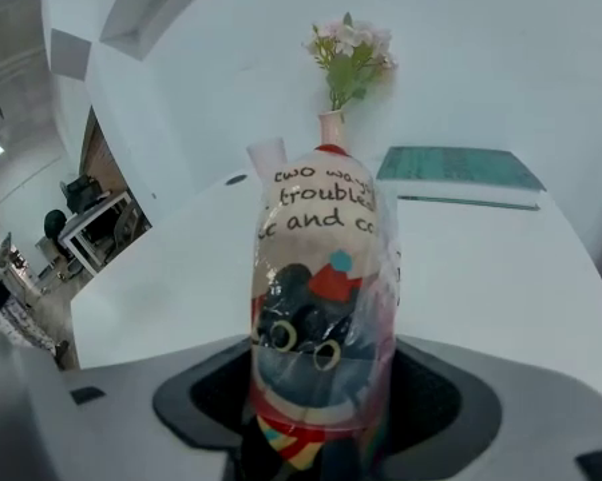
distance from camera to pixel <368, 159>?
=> 422 millimeters.
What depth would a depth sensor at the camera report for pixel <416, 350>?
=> 71 millimeters.
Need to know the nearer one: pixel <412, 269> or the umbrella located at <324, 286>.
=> The umbrella located at <324, 286>.
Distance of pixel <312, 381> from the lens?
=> 70 millimeters.
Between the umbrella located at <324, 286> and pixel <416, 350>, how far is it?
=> 49 millimeters.
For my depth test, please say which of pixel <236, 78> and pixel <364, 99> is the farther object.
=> Pixel <236, 78>.
